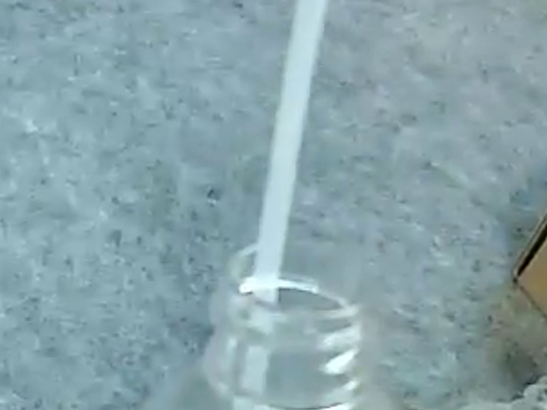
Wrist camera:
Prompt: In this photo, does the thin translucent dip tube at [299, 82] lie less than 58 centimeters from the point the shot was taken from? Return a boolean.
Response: true

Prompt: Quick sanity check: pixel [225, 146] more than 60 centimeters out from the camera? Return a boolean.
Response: false

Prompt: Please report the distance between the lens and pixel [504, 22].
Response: 32.5 centimeters

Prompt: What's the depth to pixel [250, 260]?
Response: 25.5 centimeters

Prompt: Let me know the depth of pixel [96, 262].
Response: 25.1 centimeters

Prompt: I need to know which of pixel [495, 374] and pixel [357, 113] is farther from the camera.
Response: pixel [357, 113]

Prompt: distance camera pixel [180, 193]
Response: 26.8 centimeters

